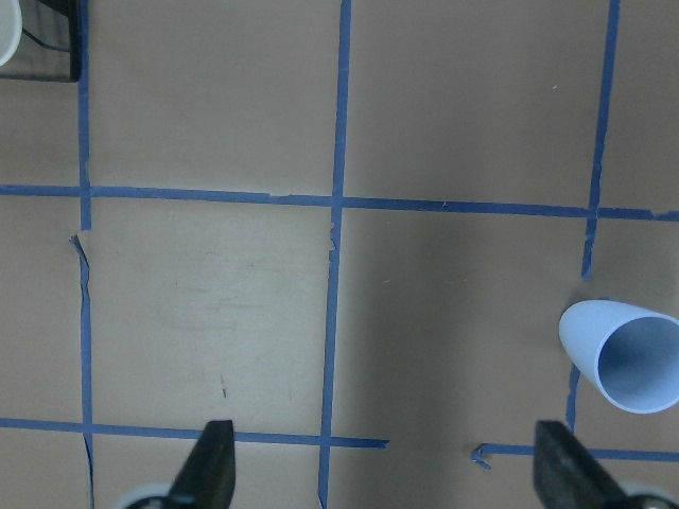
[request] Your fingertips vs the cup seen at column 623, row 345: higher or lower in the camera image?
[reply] lower
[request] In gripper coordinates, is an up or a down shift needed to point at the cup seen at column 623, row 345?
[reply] down
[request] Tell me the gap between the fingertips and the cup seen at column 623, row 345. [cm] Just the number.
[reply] 38.7
